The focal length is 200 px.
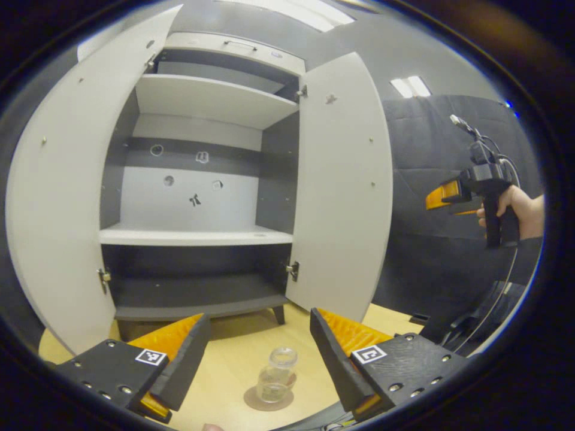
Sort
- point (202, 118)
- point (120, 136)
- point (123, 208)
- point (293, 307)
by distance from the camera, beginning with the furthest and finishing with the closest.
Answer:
point (293, 307), point (202, 118), point (123, 208), point (120, 136)

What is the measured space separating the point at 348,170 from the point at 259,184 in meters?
0.433

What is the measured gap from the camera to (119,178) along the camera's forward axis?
1.346ft

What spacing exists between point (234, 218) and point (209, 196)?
0.137 meters

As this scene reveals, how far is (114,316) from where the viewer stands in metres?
0.229

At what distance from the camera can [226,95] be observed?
0.450m

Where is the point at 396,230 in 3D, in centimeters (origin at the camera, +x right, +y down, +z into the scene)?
(66.4, 9.9, 102.6)

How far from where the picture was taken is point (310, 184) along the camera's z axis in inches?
19.44

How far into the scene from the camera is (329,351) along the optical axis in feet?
0.293

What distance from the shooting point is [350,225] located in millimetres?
388

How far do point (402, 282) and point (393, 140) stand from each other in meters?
1.099

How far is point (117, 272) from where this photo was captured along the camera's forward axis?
380 mm

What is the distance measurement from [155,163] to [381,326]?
105.8cm

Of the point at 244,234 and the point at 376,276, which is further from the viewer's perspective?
the point at 244,234

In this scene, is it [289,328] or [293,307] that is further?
[293,307]

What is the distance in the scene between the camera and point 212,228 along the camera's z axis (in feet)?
2.184

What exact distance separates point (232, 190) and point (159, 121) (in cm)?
43.1

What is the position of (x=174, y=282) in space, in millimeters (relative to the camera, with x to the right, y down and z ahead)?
(-359, 250, 507)

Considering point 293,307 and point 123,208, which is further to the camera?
point 293,307

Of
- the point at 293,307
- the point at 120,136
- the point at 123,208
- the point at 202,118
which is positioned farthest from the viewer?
the point at 293,307

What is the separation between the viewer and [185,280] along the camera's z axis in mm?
541

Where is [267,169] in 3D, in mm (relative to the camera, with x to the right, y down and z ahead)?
(-72, -197, 700)

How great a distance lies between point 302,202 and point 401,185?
3.030ft
